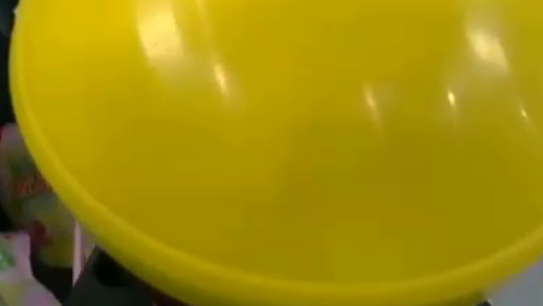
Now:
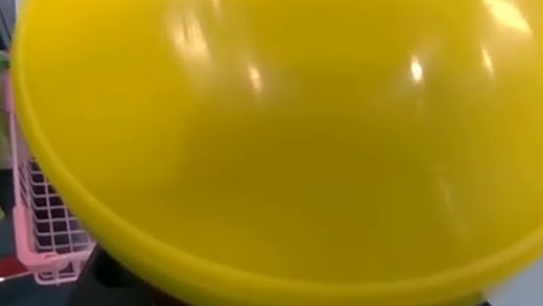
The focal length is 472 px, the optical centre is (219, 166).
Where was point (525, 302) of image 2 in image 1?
out of view
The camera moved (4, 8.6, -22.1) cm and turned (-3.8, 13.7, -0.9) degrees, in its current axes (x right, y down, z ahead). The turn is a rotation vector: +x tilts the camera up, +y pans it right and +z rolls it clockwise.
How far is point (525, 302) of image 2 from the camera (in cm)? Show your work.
Same point in image 1: out of view, so can't triangulate
Estimated depth ≈ 135.9 cm
